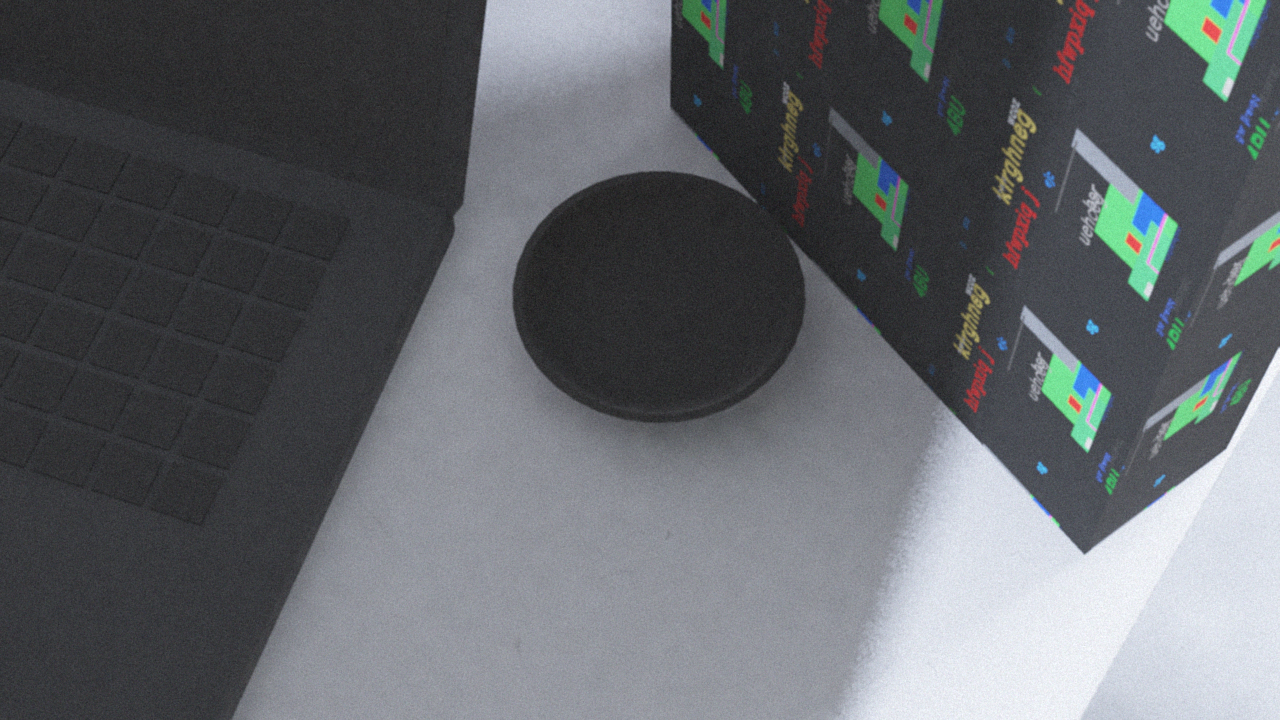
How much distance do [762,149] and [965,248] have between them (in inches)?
3.90

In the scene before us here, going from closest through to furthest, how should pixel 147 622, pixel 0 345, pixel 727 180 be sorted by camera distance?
pixel 147 622 < pixel 0 345 < pixel 727 180

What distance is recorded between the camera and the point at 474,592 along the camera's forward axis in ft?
2.052

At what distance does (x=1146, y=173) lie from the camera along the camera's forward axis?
489 millimetres

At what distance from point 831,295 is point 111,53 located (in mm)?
240

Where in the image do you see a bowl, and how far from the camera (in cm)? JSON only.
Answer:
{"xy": [658, 296], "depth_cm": 66.9}

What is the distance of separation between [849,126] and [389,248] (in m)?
0.154

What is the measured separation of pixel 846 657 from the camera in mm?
615

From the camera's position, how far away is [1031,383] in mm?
596

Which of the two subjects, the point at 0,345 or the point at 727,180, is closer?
the point at 0,345

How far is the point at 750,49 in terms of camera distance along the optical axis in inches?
24.80

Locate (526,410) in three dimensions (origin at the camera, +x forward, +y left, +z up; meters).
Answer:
(0.654, 0.034, -0.015)

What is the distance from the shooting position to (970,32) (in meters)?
0.520

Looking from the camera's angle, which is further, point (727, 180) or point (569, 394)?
point (727, 180)

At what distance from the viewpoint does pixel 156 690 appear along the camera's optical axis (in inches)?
23.57

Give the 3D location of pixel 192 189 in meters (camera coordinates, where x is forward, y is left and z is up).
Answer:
(0.678, 0.141, 0.054)

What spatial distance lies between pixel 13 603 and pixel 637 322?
0.202 meters

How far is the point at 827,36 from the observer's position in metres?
0.584
